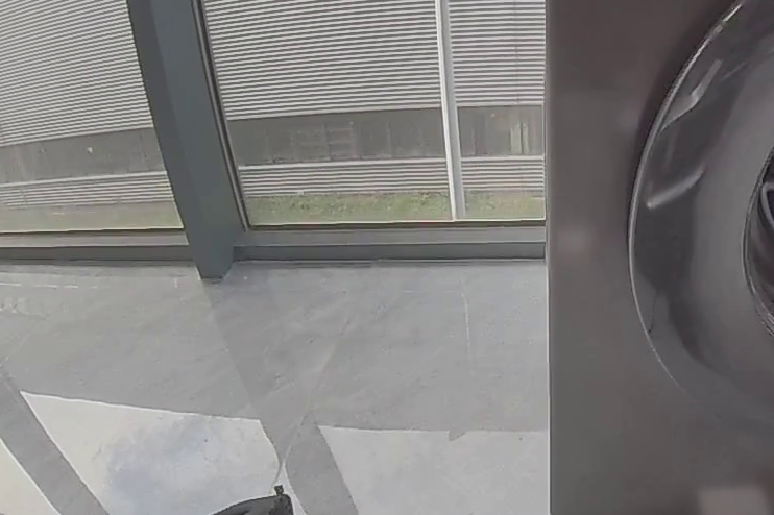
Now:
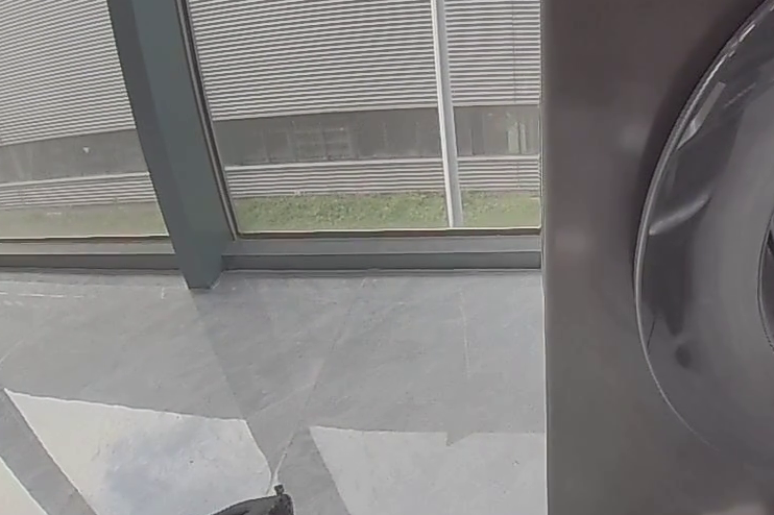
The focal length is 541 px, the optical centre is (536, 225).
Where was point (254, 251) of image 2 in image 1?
[265, 243]
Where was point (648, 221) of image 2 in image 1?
[639, 200]
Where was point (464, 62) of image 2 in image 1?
[468, 62]
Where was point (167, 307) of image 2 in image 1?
[179, 296]
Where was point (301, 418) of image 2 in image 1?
[312, 399]
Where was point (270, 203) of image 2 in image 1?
[275, 201]
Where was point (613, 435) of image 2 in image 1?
[612, 404]
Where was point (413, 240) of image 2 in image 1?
[419, 232]
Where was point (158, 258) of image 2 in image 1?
[170, 249]
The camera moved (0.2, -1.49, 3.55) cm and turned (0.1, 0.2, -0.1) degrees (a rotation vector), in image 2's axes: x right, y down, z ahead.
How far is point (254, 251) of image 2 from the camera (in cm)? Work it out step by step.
In image 1: (265, 243)
Lens distortion: too large to triangulate
Estimated depth ≈ 117.2 cm
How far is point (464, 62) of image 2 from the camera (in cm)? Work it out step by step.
In image 1: (468, 62)
Lens distortion: small
Corrected for the turn = (468, 62) rotated by (-0.1, -0.2, 0.1) degrees = (466, 63)
Parallax in x = 466 - 464 = 2 px, too small to triangulate
Estimated depth ≈ 103.2 cm
